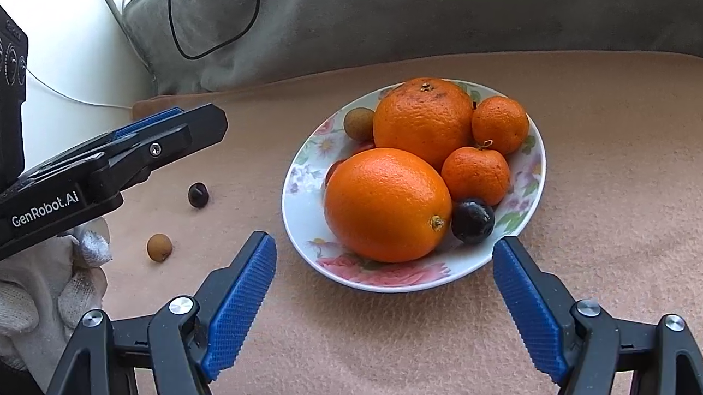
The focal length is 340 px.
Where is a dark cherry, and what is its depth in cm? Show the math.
Position in the image: (471, 215)
Edges: (472, 198), (472, 244)
Apparent span = 244 - 198 = 46 px
True span ≈ 2.4 cm
Depth = focal length × true span / apparent span = 340 × 2.4 / 46 = 17.7 cm
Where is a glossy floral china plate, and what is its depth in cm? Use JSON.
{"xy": [453, 259], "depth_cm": 17.1}
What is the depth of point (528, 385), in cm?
12.5
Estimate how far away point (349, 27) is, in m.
0.309
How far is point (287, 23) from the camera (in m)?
0.320
